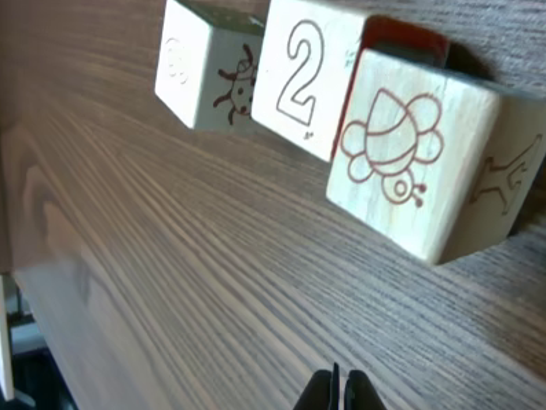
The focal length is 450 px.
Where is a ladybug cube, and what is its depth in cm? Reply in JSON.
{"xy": [444, 138], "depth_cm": 7.1}
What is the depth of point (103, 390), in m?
0.349
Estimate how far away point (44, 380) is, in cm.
188.1
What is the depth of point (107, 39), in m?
0.247
